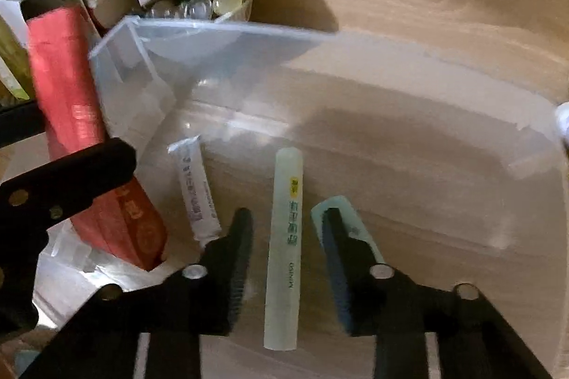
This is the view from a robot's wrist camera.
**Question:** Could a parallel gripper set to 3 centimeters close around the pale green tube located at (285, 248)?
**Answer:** yep

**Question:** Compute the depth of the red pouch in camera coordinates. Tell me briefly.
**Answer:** 9.7 centimeters from the camera.

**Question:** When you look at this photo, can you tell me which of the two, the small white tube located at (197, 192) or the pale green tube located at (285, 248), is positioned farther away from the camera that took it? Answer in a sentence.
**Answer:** I think the small white tube.

